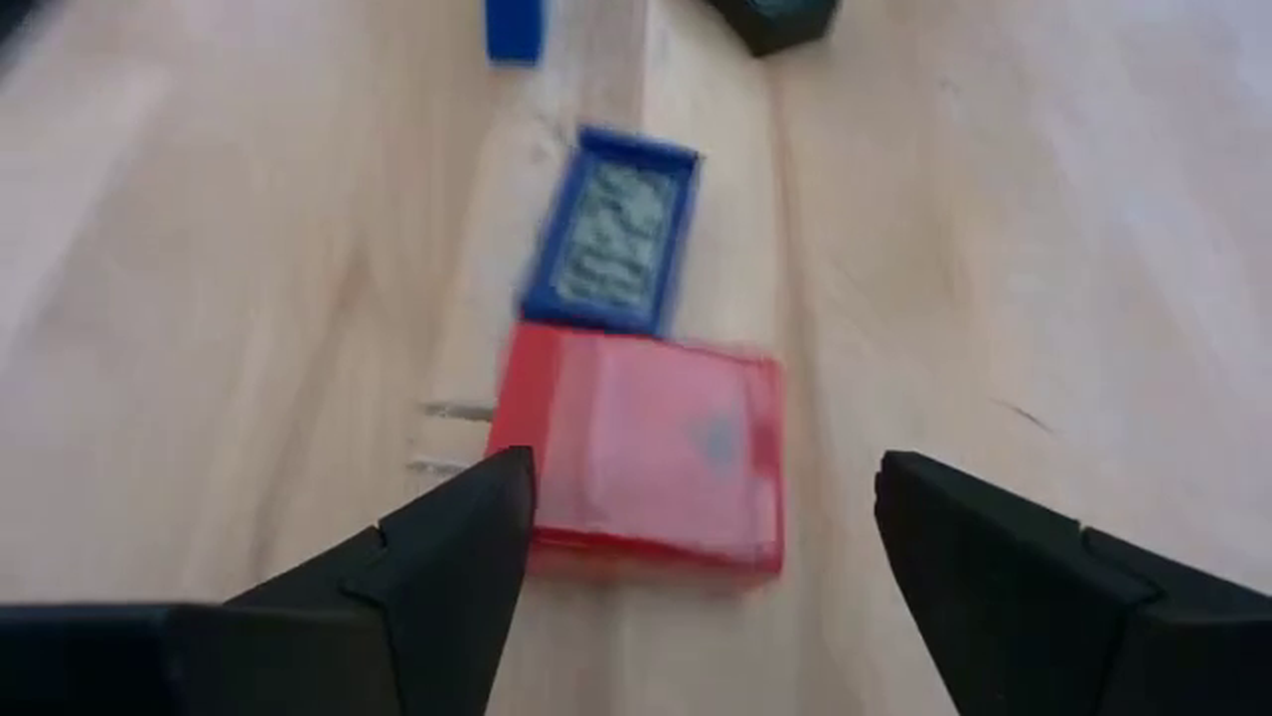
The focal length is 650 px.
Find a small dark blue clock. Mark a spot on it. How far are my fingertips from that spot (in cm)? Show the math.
Where the fingertips would meet: at (701, 471), depth ≈ 10.9 cm
Small dark blue clock: at (611, 245), depth ≈ 15.2 cm
Ahead = object depth - fingertip depth = 15.2 - 10.9 = 4.3 cm
Right of the fingertips ≈ -1.7 cm
Down from the fingertips ≈ -4.6 cm
Distance = √(ahead² + right² + down²) = √(4.3² + (-1.7)² + (-4.6)²) = 6.5 cm
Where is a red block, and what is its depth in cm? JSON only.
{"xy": [646, 416], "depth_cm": 11.9}
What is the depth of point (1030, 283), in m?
0.179
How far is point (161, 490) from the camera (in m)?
0.123
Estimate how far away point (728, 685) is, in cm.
12.1
